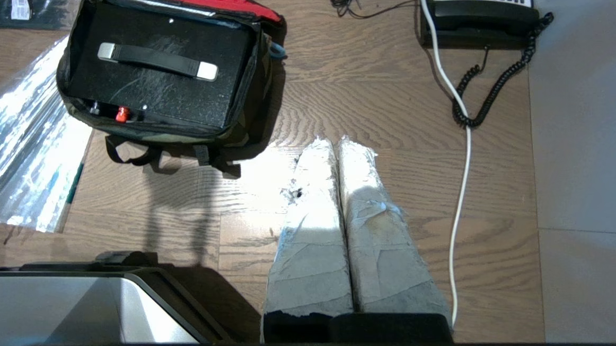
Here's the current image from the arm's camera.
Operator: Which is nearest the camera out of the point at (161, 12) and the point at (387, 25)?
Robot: the point at (161, 12)
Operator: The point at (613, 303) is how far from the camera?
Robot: 48.3 centimeters
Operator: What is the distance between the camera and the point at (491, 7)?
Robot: 63.2 centimeters
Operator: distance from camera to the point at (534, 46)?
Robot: 65.6 centimeters
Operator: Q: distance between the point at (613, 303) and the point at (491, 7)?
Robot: 52.5 centimeters
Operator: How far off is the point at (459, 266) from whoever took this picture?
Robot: 64.3 centimeters
